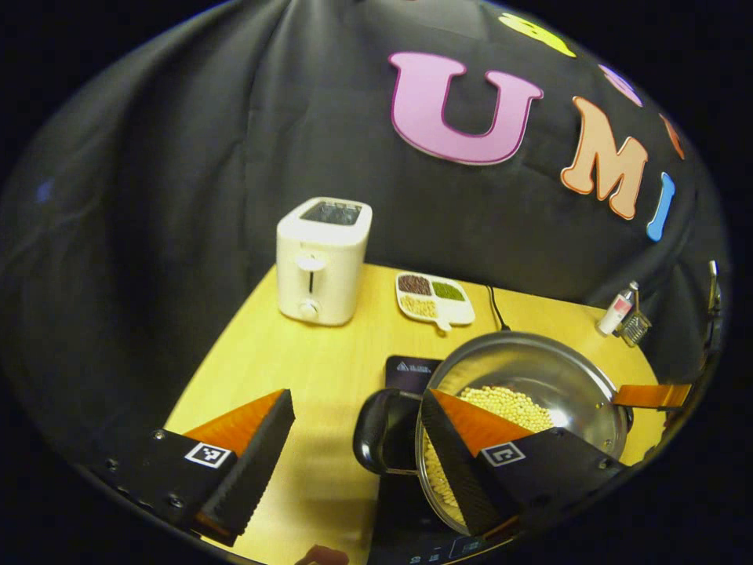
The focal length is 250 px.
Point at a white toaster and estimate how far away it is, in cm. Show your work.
Pixel: (322, 230)
Edges: (276, 251), (362, 267)
Size in the image = sqrt((362 - 276)^2 + (267 - 251)^2) = 87 px
Real size: about 11.2 cm
Depth = focal length * real size / size in the image = 250 * 11.2 / 87 = 32.2 cm
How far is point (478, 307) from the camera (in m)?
0.48
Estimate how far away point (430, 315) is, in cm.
41.1
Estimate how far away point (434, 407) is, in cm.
12.3
